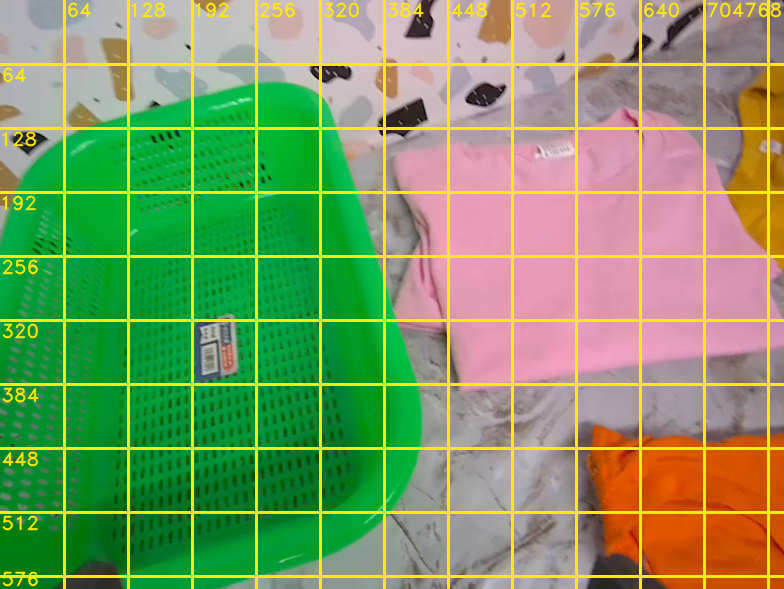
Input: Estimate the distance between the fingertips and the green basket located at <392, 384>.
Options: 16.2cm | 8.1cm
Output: 16.2cm
